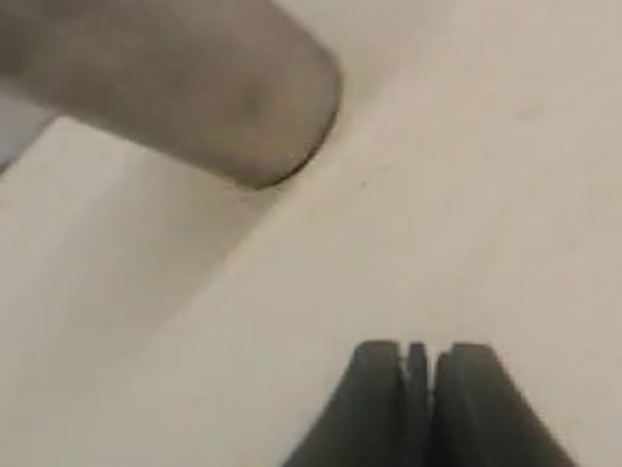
| pixel x=165, y=262-pixel x=509, y=329 closer to camera | pixel x=509, y=329 |
| pixel x=233, y=251 compared to pixel x=139, y=55, nearer | pixel x=139, y=55 |
| 3D dist pixel x=233, y=251 to pixel x=509, y=329 | 146 millimetres |
| distance camera to pixel x=476, y=20 | 377 millimetres |
| camera-nearest of pixel x=270, y=286 and pixel x=99, y=288 | pixel x=270, y=286 |
| pixel x=165, y=262 distance from pixel x=476, y=20 | 171 millimetres |
| measured distance pixel x=139, y=55 to pixel x=99, y=288 | 180 millimetres |
